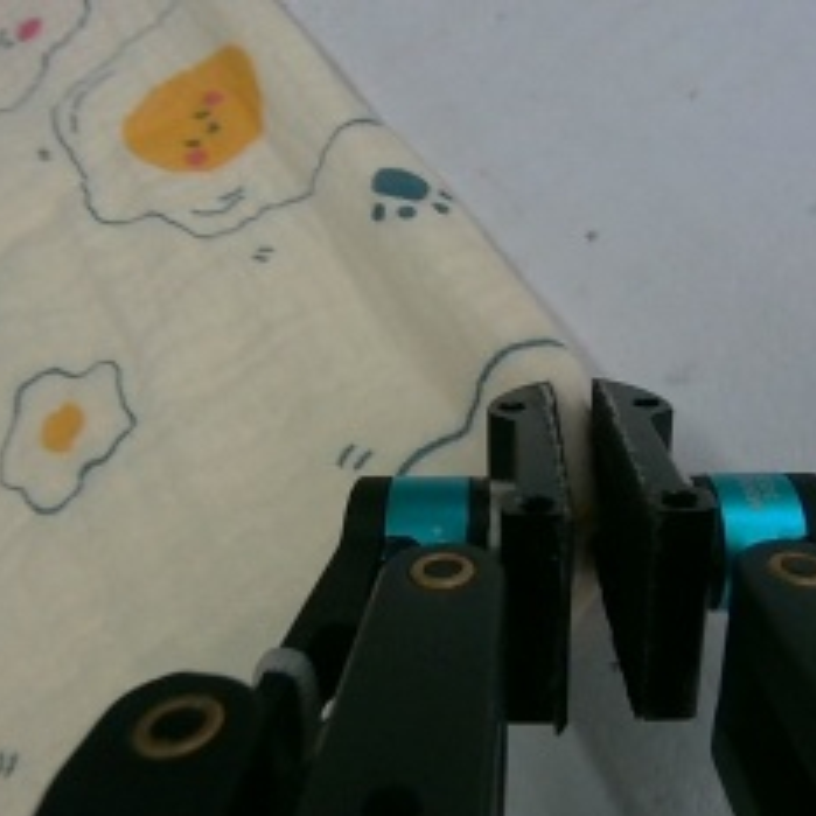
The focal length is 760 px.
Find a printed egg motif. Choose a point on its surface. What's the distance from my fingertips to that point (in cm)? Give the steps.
Where the fingertips would meet: at (553, 464), depth ≈ 11.2 cm
Printed egg motif: at (75, 422), depth ≈ 14.5 cm
Forward = object depth - fingertip depth = 14.5 - 11.2 = 3.3 cm
Right of the fingertips ≈ -8.9 cm
Down from the fingertips ≈ -0.6 cm
Straight-line distance = sqrt(forward^2 + right^2 + down^2) = sqrt(3.3^2 + (-8.9)^2 + (-0.6)^2) = 9.5 cm
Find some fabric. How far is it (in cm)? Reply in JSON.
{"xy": [141, 306], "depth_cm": 15.4}
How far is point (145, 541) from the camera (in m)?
0.130
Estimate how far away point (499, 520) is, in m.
0.077
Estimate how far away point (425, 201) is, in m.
0.146
